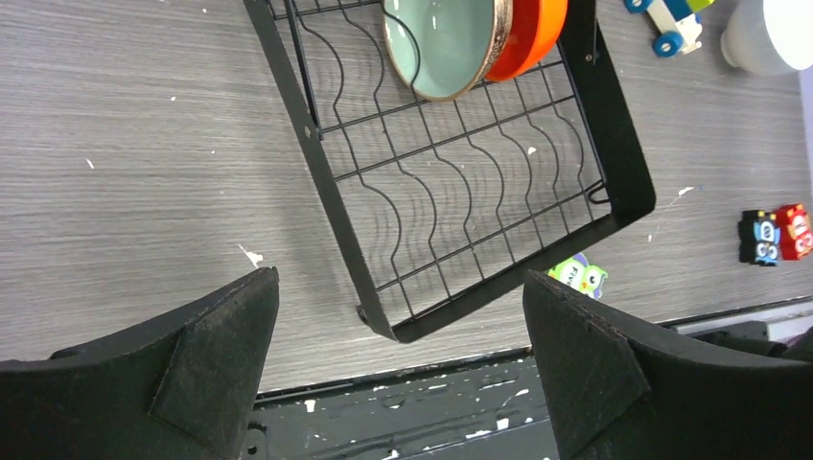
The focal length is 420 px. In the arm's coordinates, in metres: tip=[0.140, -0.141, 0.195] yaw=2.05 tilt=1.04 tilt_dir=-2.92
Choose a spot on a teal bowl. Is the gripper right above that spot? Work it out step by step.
Teal bowl: at (444, 34)
Where the gripper would land: (306, 281)
Error right in the image ~ 0.095 m
Error up in the image ~ 0.198 m
Image right, in the arm's axes = (cos(yaw), sin(yaw)) = (cos(2.05), sin(2.05)) = (-0.461, 0.887)
Image up, in the arm's axes = (-sin(yaw), cos(yaw)) = (-0.887, -0.461)
Move = error right * image right + error up * image up = 0.095 * (-0.461, 0.887) + 0.198 * (-0.887, -0.461) = (-0.219, -0.007) m
Goal = tip + move = (0.140, -0.141) + (-0.219, -0.007) = (-0.079, -0.148) m
Distance to move = sqrt((-0.219)**2 + (-0.007)**2) = 0.219 m
Lined up (within 0.02 m)? 0.219 >= 0.02, so no
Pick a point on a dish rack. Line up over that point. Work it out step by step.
Dish rack: at (476, 186)
Where the gripper would land: (306, 281)
Error right in the image ~ 0.150 m
Error up in the image ~ 0.087 m
Image right, in the arm's axes = (cos(yaw), sin(yaw)) = (cos(2.05), sin(2.05)) = (-0.461, 0.887)
Image up, in the arm's axes = (-sin(yaw), cos(yaw)) = (-0.887, -0.461)
Move = error right * image right + error up * image up = 0.150 * (-0.461, 0.887) + 0.087 * (-0.887, -0.461) = (-0.146, 0.093) m
Goal = tip + move = (0.140, -0.141) + (-0.146, 0.093) = (-0.006, -0.048) m
Distance to move = sqrt((-0.146)**2 + 0.093**2) = 0.173 m
Already lined up (within 0.02 m)? 0.173 >= 0.02, so no
